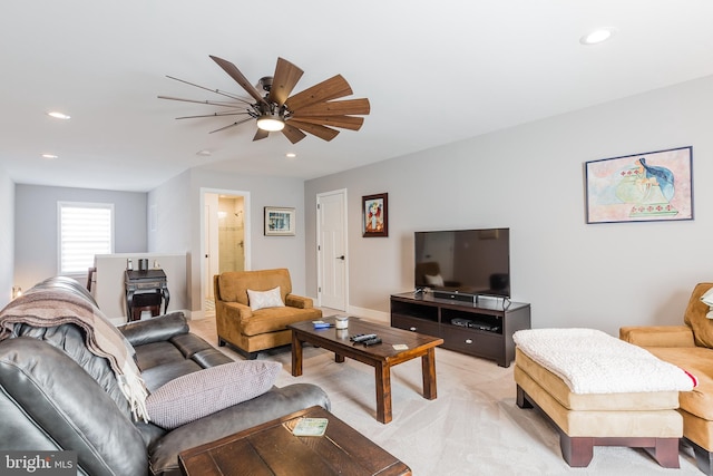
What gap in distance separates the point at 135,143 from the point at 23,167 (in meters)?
2.74

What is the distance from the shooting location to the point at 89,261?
7453 millimetres

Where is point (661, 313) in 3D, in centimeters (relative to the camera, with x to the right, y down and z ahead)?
(246, 61, 287)

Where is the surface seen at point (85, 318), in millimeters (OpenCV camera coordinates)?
(-949, 281, 1245)

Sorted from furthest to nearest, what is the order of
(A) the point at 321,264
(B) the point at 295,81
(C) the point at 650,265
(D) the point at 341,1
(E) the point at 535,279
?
(A) the point at 321,264
(E) the point at 535,279
(C) the point at 650,265
(B) the point at 295,81
(D) the point at 341,1

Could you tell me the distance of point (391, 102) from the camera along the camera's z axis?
3.04 metres

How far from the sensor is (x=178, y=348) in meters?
2.49

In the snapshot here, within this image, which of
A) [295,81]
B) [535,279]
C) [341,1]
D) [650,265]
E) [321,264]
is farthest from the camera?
[321,264]

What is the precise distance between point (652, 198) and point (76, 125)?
17.1 ft

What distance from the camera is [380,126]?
366cm

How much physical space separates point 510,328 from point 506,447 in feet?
4.85

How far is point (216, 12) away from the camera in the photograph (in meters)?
1.84

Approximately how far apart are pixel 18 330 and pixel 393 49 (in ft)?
7.37

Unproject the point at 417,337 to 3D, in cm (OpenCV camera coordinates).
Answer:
(46, 76, 272)

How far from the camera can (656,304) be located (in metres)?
2.88

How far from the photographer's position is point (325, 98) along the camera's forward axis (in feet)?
7.35

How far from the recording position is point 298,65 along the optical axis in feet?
7.83

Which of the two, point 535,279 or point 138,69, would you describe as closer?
point 138,69

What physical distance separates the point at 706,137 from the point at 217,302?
180 inches

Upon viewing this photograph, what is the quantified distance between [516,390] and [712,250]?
70.6 inches

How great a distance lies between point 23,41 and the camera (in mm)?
2051

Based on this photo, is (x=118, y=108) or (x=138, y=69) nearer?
(x=138, y=69)

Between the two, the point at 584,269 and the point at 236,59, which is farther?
the point at 584,269
